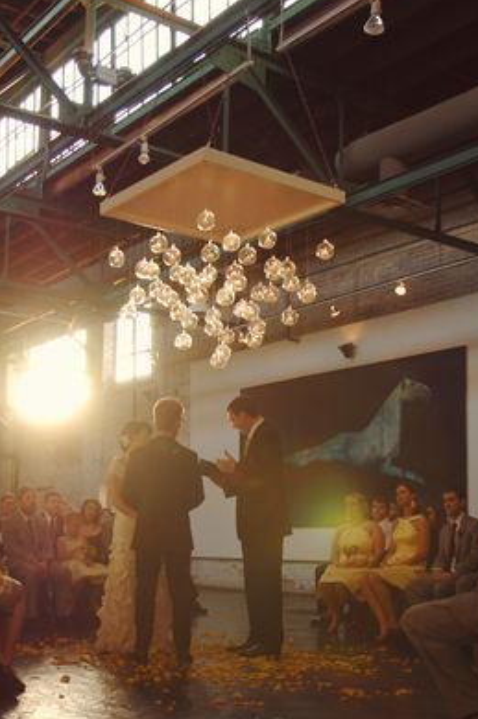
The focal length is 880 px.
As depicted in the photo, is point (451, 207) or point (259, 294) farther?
point (451, 207)

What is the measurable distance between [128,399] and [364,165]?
321 inches

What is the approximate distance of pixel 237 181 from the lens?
19.8 feet

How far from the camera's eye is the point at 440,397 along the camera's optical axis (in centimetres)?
1026

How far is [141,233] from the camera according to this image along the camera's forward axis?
11204 mm

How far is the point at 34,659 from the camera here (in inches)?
226

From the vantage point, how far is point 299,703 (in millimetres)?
4384

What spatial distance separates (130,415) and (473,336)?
24.4 ft

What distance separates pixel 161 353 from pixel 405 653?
8.94 m

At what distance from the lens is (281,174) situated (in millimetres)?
6159

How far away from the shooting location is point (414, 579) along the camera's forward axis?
6634 mm

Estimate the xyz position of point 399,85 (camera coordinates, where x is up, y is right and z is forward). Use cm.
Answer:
(251, 147, 855)

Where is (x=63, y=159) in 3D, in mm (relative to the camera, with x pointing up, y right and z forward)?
(2089, -1852, 9440)

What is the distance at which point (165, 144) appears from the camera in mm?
8872

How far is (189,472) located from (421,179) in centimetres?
369

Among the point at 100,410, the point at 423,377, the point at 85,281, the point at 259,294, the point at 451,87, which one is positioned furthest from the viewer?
the point at 100,410

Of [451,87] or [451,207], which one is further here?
[451,207]

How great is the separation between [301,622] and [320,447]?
132 inches

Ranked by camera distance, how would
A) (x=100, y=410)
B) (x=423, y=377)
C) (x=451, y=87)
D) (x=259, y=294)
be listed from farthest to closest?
(x=100, y=410) > (x=423, y=377) > (x=451, y=87) > (x=259, y=294)

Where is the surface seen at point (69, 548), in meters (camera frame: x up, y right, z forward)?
(-1.76, -1.59, 8.01)

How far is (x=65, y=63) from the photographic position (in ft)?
37.1

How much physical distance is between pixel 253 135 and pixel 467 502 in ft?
14.8

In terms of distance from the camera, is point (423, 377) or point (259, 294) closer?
point (259, 294)
